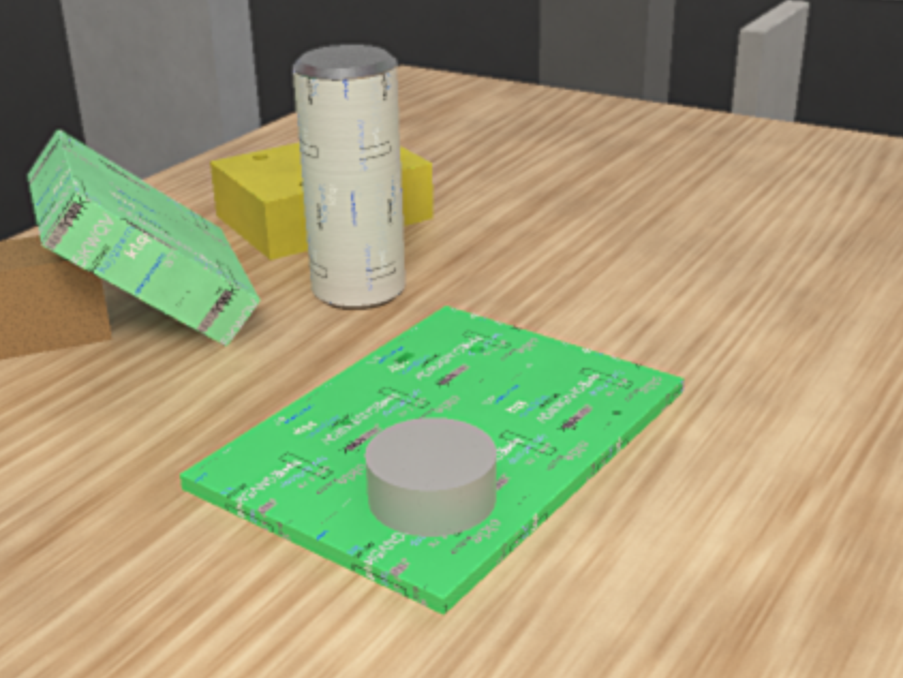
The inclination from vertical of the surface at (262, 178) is 90°.
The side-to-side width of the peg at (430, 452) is 5 cm.
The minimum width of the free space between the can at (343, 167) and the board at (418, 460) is 3 cm.
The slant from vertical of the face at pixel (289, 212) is 0°.
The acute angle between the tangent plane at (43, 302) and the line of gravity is 0°.
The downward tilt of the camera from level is 28°.
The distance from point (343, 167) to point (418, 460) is 20 cm.
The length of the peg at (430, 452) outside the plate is 2 cm.
